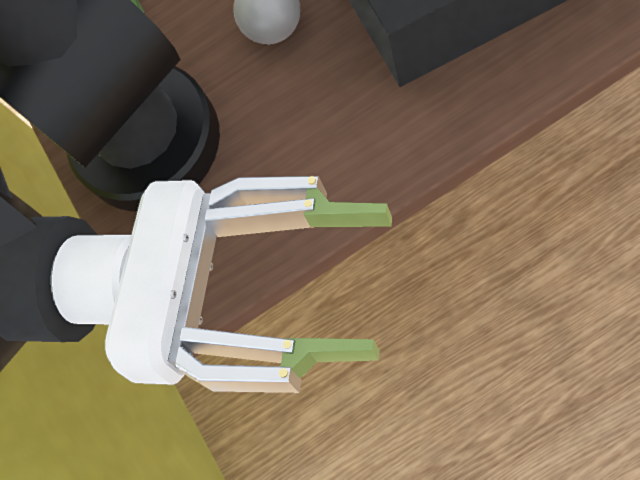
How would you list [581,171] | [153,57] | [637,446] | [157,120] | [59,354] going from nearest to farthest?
[153,57], [157,120], [59,354], [637,446], [581,171]

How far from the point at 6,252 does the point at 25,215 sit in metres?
0.03

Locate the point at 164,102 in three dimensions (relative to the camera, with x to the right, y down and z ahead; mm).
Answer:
(-123, -109, 655)

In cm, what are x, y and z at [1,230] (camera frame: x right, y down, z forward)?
(-17.9, -0.5, 46.5)

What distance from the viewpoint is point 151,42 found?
1.867 feet

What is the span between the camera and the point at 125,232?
2.285 ft

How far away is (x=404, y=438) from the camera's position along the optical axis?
128.2 cm

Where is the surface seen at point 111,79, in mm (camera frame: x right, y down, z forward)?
(-141, -109, 561)

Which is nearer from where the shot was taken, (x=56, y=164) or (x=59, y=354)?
(x=56, y=164)

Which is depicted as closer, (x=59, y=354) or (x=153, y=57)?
(x=153, y=57)

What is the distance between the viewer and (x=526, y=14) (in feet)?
2.21

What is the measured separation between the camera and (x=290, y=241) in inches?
26.16

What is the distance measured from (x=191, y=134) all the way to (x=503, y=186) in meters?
0.81

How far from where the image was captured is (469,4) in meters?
0.62

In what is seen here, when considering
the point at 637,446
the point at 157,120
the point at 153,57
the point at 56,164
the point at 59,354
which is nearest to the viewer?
the point at 153,57

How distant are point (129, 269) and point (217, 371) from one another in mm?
77

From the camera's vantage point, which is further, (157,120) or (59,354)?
(59,354)

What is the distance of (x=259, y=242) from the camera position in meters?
0.67

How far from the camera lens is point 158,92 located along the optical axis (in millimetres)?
643

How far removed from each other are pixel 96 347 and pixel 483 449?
59.2 centimetres

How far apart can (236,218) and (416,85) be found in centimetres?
27.9

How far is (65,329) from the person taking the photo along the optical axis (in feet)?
1.57

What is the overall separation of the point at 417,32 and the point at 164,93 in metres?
0.21
